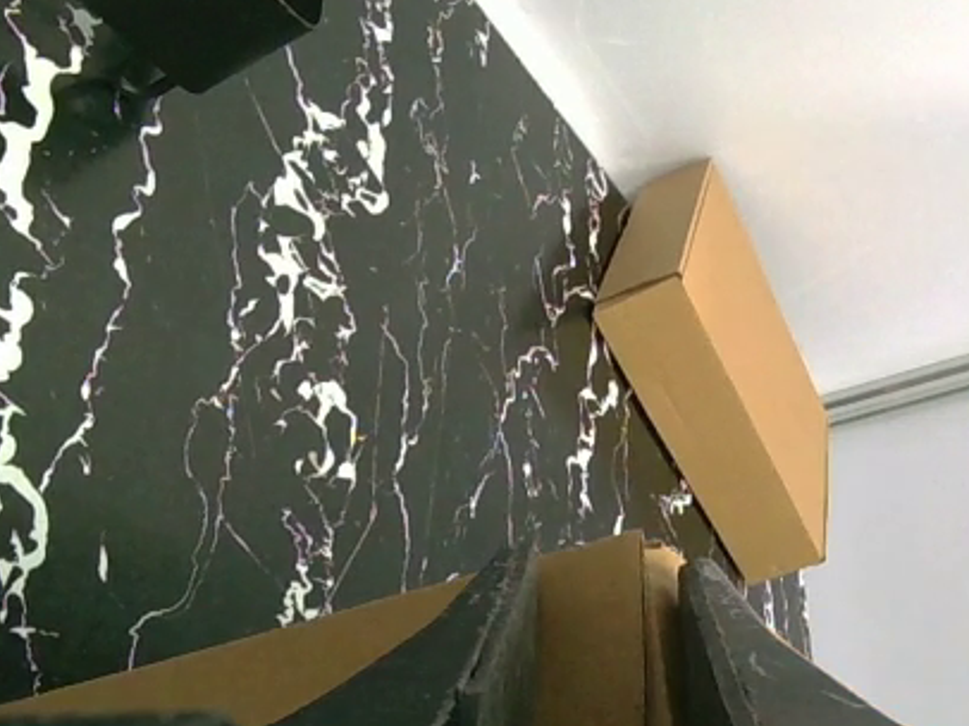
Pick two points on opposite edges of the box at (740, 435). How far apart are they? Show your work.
Physical size ≈ 29.5 cm
Endpoints: (638, 200), (798, 568)
Size in the image = √((798 − 638)² + (568 − 200)²) = 401 px
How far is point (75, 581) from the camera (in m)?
0.25
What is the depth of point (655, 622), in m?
0.13
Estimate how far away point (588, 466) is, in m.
0.53
